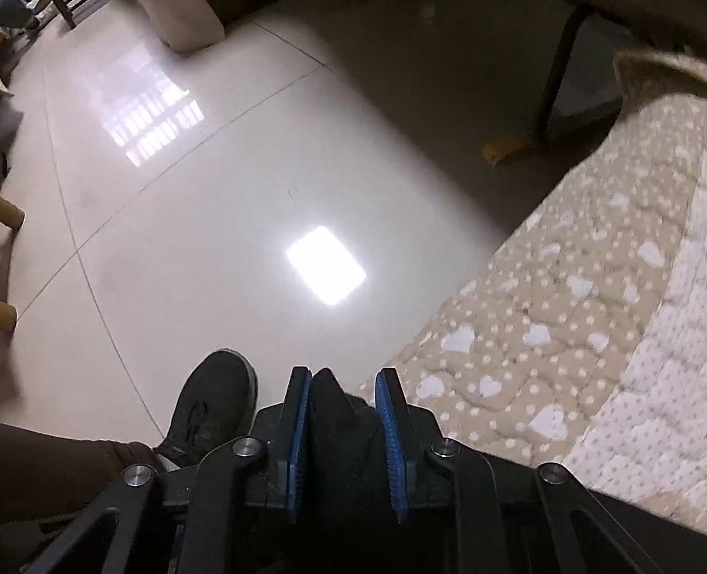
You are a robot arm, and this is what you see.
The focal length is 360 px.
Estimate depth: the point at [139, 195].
Estimated at 55.0 cm.
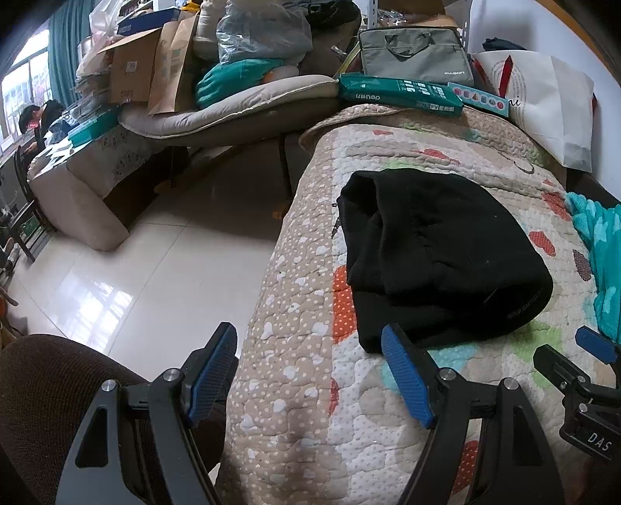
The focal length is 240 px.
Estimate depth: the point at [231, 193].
Estimated at 94.0 cm.
